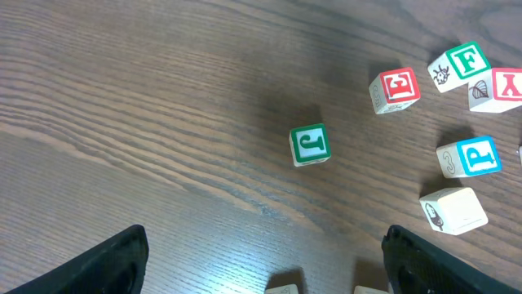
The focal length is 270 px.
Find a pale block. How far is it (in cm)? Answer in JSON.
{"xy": [495, 86], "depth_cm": 22.6}
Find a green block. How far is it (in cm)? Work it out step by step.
Position in the image: (308, 137)
Endpoints: (306, 127), (313, 163)
Apparent span = sqrt((313 - 306)^2 + (163 - 127)^2) = 37 px
Real span: about 3.2 cm
Depth = focal length * real span / apparent span = 270 * 3.2 / 37 = 23.4 cm
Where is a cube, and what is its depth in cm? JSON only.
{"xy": [455, 215], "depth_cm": 21.0}
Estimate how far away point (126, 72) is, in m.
0.28
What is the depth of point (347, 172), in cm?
25.1
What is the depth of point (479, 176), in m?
0.24
